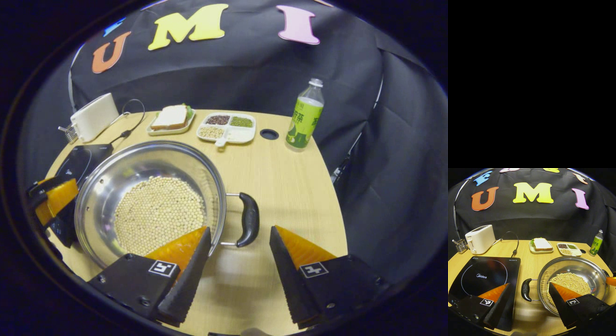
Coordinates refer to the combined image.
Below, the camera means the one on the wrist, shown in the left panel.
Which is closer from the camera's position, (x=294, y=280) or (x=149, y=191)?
(x=294, y=280)

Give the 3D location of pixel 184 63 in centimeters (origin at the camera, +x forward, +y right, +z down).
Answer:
(47.2, -18.3, -49.9)

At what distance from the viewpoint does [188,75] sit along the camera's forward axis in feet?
1.705

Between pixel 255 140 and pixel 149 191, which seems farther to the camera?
pixel 255 140

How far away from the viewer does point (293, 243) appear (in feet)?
0.322

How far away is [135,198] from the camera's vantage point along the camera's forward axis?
0.889 ft

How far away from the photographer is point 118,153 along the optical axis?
0.834 feet

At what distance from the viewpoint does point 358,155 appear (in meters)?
0.552

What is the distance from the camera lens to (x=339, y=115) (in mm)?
512

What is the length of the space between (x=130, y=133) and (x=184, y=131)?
8.66 inches

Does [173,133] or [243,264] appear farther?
[173,133]

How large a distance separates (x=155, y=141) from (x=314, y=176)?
0.342m

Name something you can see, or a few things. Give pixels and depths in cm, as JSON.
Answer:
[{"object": "handles", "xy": [249, 226], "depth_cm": 15.2}]

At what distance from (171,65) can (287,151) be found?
2.038ft

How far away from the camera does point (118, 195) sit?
10.34 inches

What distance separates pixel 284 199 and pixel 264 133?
0.785 ft

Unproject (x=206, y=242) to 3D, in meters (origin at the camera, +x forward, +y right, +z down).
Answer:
(0.120, -0.018, 0.076)

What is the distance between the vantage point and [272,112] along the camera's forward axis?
612 mm
